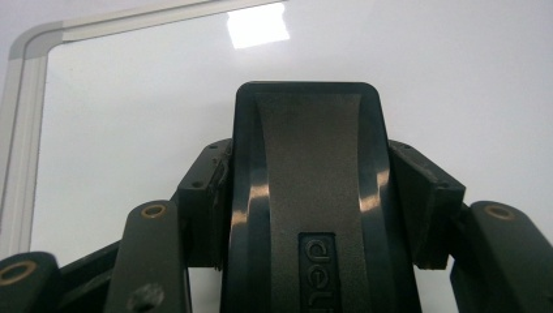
Does the eraser at (307, 145) or the board at (132, 118) sit farther from the camera?
board
What's nearer the camera in this picture, the spot at (197, 116) or the spot at (266, 238)?
spot at (266, 238)
Depth of the spot at (155, 42) from the viewer? Answer in inches. Leave out the unit.
6.0
How far into the scene is the spot at (277, 93), counting from the camera? Answer in inches. Leave out the unit.
3.6
Which is nearest the camera out of the spot at (408, 187) and the spot at (204, 112)?
spot at (408, 187)
In the actual world, the board at (132, 118) is how far from the eraser at (307, 145)? Answer in inches. Leave out the unit.
3.6
